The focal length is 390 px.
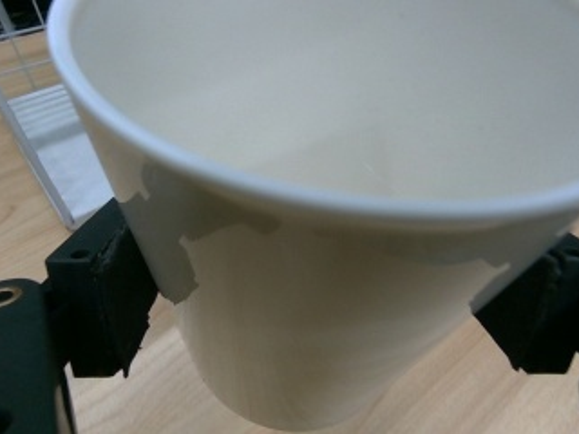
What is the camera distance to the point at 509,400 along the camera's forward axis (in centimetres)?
19.7

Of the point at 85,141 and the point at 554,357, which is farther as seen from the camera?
the point at 85,141

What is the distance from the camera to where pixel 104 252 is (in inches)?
2.91

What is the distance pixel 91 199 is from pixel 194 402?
14.1 cm

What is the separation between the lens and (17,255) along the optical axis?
0.232 meters

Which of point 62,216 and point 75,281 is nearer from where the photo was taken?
point 75,281

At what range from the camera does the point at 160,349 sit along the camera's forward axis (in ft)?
0.666

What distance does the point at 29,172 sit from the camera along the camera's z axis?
0.277 meters

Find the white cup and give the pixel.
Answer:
(350, 208)

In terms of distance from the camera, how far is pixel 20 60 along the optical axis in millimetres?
371

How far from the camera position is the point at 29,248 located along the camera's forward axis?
237mm

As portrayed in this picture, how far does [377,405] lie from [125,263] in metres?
0.161

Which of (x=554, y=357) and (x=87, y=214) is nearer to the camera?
(x=554, y=357)

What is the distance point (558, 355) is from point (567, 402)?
159mm

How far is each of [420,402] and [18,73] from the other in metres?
0.421

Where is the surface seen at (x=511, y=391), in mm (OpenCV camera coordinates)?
(112, 89, 200)

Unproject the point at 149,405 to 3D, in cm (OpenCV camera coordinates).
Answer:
(-6.7, 9.1, 18.6)

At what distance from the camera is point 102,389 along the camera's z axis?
0.618 feet
